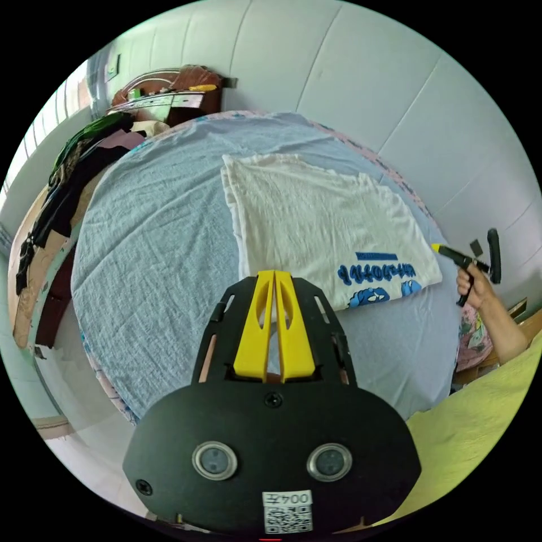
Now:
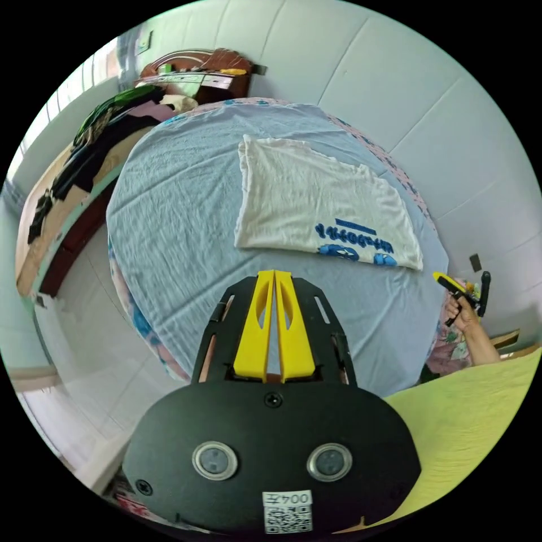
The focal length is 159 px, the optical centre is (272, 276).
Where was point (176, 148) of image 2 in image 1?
[142, 185]
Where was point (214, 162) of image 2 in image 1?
[191, 198]
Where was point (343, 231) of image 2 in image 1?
[367, 267]
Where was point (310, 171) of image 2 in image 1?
[314, 192]
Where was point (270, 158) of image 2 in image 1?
[261, 183]
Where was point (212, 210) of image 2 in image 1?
[197, 274]
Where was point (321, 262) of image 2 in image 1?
[352, 318]
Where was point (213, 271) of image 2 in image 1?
hidden
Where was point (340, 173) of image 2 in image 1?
[345, 189]
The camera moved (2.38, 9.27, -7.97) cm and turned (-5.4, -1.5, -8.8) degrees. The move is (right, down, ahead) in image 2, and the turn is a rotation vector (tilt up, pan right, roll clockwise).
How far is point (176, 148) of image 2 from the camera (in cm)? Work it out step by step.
In image 1: (142, 185)
Lens distortion: too large to triangulate
Depth ≈ 30.7 cm
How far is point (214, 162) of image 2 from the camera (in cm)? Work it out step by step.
In image 1: (191, 198)
Lens distortion: too large to triangulate
Depth ≈ 32.0 cm
